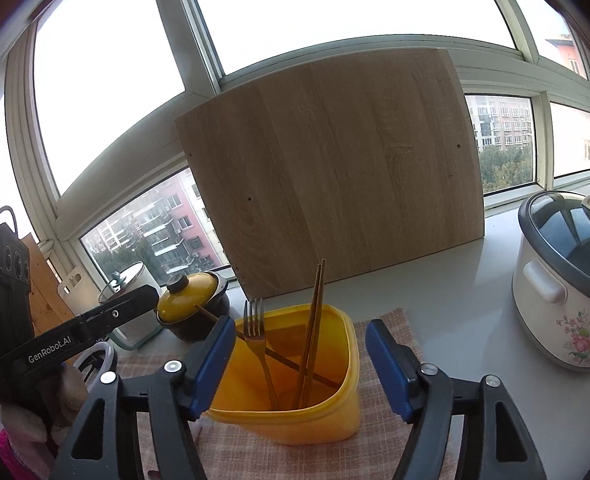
Q1. From the camera, how far is the yellow container at x=319, y=417?
(A) 0.128 meters
(B) 0.190 meters
A1. A

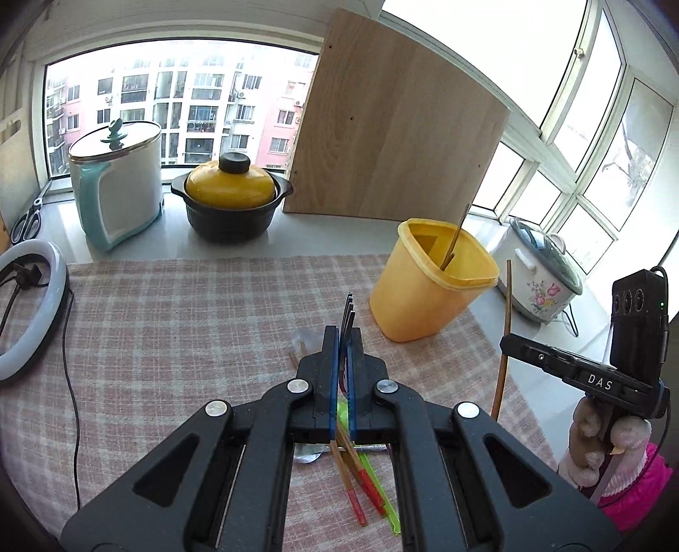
Q2. From the camera, how far is the spot at x=311, y=164?
(A) 0.454 meters
(B) 0.312 meters
A2. A

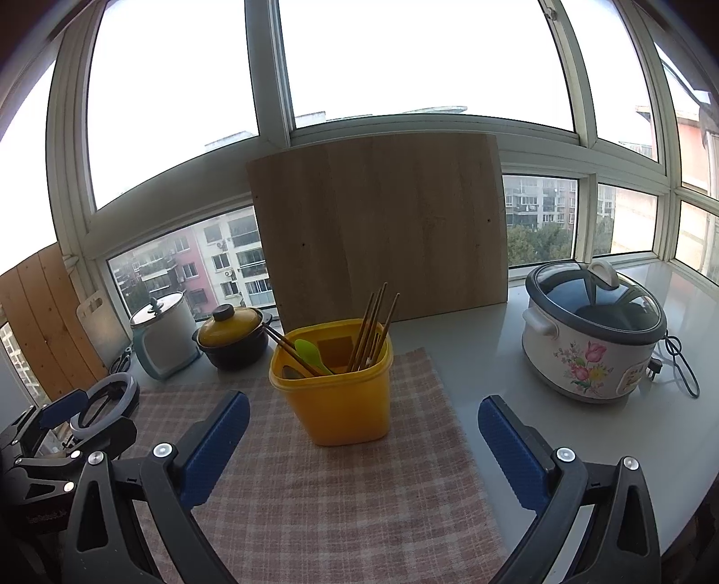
Q3. From the camera, how far is the white tabletop at x=584, y=431?
(A) 0.274 meters
(B) 0.488 meters
A3. A

